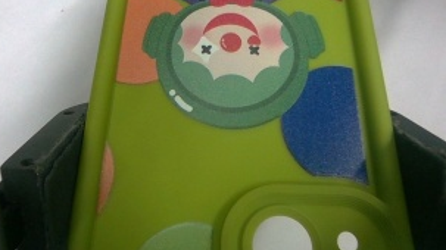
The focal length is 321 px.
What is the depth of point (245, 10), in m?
0.082
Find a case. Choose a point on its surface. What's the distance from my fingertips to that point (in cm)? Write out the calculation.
Where the fingertips would meet: pixel (222, 121), depth ≈ 11.4 cm
Case: pixel (230, 145), depth ≈ 7.3 cm
Forward = object depth - fingertip depth = 7.3 - 11.4 = -4.1 cm
Right of the fingertips ≈ -0.2 cm
Down from the fingertips ≈ 0.3 cm
Total distance = √(forward² + right² + down²) = √((-4.1)² + (-0.2)² + 0.3²) = 4.1 cm
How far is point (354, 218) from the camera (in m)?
0.065
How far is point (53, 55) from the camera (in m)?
0.157
